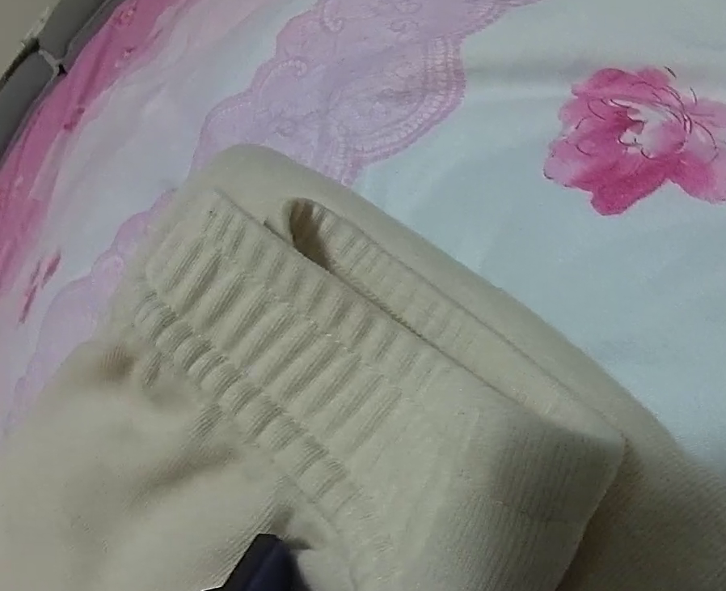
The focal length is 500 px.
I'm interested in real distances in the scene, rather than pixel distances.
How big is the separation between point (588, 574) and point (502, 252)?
85 mm

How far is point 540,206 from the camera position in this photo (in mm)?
130

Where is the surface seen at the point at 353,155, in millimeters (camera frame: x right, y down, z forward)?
(-5, -55, 191)

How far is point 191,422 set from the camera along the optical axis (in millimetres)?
118

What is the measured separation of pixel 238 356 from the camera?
0.11m

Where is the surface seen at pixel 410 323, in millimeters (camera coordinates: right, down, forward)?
(10, 6, 102)

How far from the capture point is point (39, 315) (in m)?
0.31

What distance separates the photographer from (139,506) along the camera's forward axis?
0.392ft

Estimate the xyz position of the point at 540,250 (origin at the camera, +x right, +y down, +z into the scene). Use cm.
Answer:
(4.5, -1.3, 12.3)

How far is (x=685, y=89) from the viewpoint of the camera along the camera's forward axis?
11.8 centimetres

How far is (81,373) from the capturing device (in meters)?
0.16

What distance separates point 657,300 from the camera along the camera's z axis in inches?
3.83

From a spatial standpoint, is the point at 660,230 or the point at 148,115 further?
the point at 148,115

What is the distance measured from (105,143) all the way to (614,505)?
49.9 cm

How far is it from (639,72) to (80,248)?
12.89 inches

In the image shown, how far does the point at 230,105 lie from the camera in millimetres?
263

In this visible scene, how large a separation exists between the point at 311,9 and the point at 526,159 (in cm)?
17.9

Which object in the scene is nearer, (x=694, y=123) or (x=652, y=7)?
(x=694, y=123)

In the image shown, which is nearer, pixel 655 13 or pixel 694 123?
pixel 694 123

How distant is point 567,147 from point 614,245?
0.04 m

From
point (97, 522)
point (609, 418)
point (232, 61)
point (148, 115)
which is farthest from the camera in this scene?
point (148, 115)

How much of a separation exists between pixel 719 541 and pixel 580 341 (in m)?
0.06

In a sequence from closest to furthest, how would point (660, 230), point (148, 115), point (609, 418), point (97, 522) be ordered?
1. point (609, 418)
2. point (660, 230)
3. point (97, 522)
4. point (148, 115)
